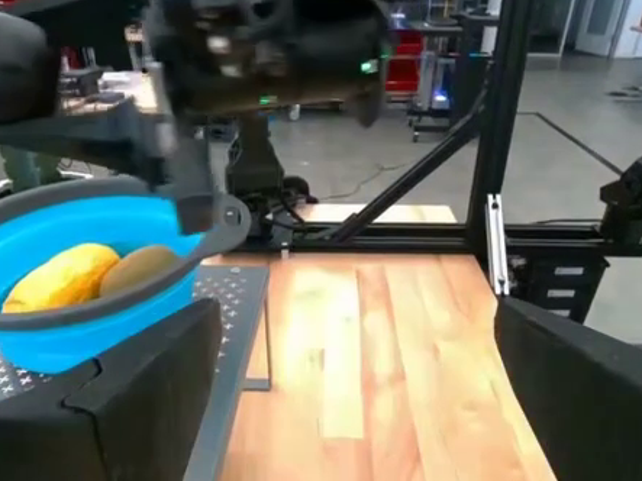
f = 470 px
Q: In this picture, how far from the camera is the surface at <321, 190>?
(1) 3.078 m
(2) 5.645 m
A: (1) 3.078 m
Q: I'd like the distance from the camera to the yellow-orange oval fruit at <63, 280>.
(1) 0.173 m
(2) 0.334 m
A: (2) 0.334 m
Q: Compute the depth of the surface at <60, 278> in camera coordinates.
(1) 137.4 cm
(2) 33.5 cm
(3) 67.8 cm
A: (2) 33.5 cm
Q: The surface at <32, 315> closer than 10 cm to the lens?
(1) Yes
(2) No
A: (2) No
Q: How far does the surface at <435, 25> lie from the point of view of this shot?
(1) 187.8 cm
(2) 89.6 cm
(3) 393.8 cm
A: (3) 393.8 cm
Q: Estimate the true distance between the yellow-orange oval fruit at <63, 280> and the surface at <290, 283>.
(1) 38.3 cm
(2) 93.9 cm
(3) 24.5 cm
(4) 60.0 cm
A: (1) 38.3 cm
